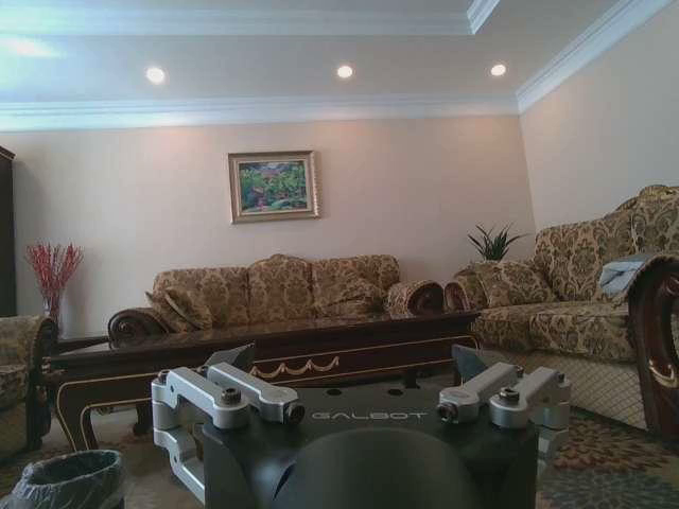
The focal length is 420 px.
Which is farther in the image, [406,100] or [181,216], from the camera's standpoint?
[406,100]

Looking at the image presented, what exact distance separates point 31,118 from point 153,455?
3.123m

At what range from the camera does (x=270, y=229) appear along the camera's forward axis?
3602 millimetres

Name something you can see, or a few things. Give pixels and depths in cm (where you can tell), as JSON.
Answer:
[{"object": "table", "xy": [265, 366], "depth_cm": 154.6}, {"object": "trash bin", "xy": [63, 479]}]

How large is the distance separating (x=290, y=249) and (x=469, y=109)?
2220 millimetres

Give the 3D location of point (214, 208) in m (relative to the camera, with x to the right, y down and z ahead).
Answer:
(-1.021, -0.428, 3.549)

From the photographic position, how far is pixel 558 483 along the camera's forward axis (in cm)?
119.6

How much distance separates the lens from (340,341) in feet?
5.237

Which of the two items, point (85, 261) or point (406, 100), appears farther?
point (406, 100)

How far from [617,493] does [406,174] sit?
3.079 m

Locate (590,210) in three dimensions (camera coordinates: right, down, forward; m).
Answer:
(2.067, -0.386, 3.311)

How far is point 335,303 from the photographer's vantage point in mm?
3154

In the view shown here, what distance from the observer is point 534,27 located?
3.011 meters

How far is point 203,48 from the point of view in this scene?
287.4cm

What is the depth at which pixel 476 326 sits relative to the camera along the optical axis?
2346 millimetres

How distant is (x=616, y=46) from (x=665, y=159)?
0.939 metres

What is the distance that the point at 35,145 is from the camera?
3.380 metres

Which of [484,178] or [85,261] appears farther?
[484,178]
